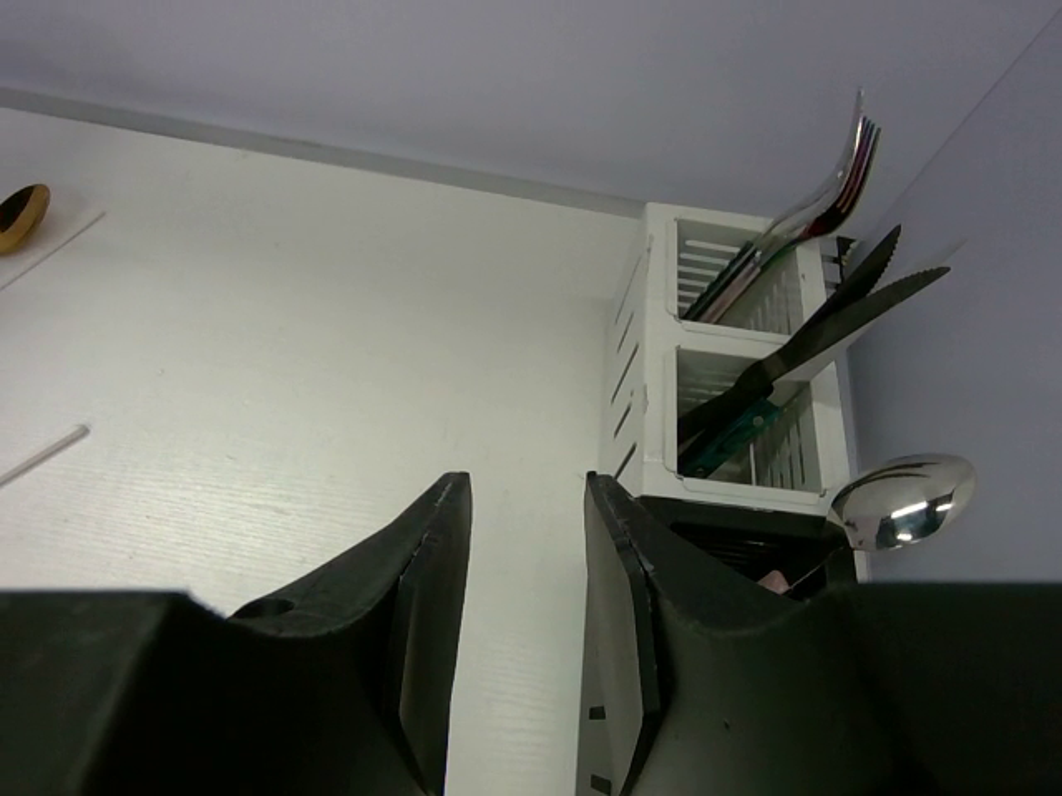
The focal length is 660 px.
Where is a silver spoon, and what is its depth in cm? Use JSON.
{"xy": [905, 499], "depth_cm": 28.5}
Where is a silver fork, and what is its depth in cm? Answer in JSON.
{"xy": [822, 189], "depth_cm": 36.9}
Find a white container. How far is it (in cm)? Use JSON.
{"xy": [730, 367], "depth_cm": 36.1}
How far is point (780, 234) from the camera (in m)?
0.386
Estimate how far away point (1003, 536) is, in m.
0.381
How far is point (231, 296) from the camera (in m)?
0.487
